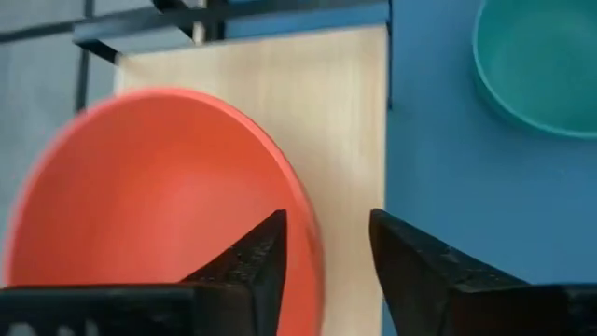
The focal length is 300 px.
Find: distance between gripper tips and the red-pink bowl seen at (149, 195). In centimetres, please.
10.8 cm
